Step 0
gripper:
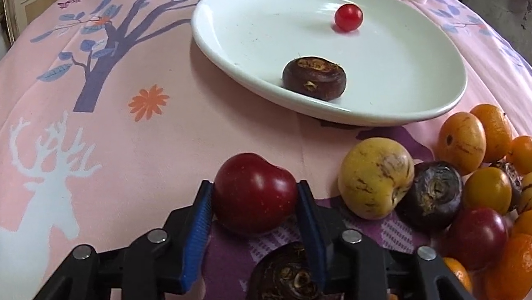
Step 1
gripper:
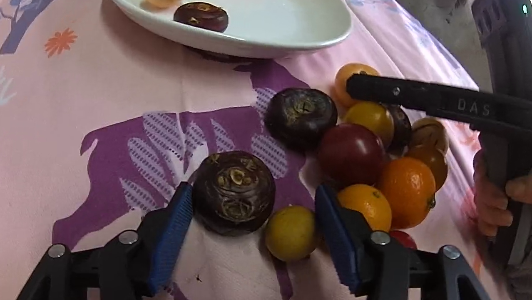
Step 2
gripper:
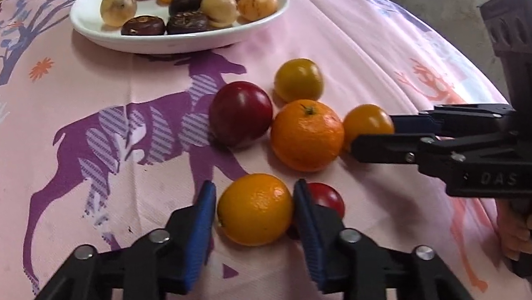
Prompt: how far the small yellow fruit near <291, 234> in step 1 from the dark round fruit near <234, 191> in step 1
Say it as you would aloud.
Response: Thirty-two millimetres

